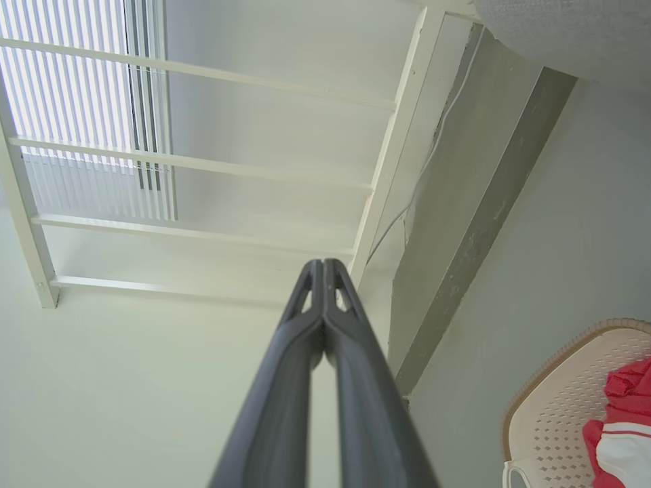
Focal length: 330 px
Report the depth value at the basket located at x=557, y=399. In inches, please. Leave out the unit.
16.6
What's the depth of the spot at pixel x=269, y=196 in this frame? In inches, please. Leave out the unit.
40.0
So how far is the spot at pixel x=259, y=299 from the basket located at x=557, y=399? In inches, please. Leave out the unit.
29.0
